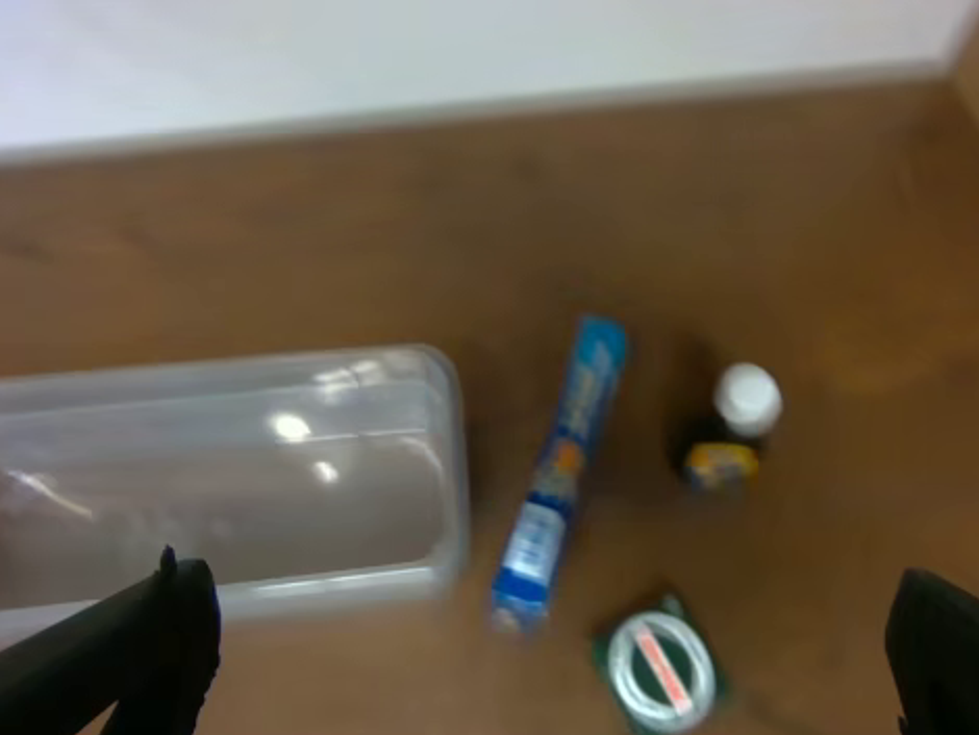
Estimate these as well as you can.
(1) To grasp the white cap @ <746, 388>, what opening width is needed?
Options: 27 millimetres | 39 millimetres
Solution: 39 millimetres
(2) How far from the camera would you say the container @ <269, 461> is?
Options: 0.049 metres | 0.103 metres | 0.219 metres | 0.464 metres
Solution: 0.464 metres
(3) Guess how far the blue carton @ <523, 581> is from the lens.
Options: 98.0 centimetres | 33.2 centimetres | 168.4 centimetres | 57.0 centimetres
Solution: 33.2 centimetres
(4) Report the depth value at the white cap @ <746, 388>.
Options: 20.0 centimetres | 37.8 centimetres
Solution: 37.8 centimetres
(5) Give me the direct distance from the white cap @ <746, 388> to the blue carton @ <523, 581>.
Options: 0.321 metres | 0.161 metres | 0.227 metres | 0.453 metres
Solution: 0.161 metres
